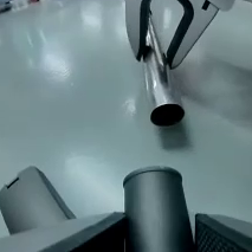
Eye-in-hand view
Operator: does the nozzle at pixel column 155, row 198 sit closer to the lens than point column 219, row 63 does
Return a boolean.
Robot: True
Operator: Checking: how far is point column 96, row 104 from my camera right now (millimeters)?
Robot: Around 231 mm.
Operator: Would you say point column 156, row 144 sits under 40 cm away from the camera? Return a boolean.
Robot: True
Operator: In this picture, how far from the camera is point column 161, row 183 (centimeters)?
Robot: Around 10.1 cm.
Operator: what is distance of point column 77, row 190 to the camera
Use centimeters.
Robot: Around 15.8 cm.
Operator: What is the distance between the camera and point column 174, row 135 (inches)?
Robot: Around 7.3 in.
